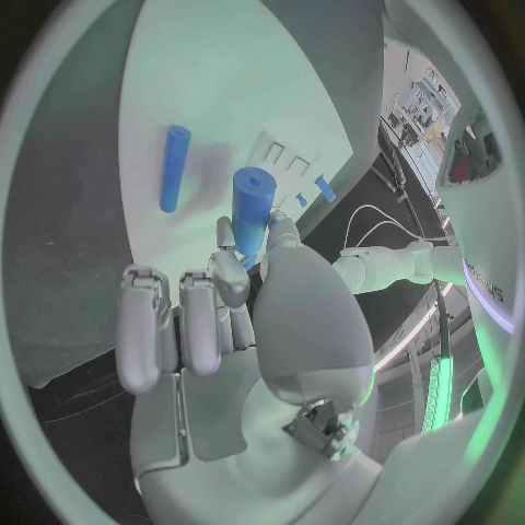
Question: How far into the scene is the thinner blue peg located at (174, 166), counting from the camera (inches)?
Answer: 2.9 in

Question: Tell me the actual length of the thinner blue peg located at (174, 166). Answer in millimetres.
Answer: 50 mm

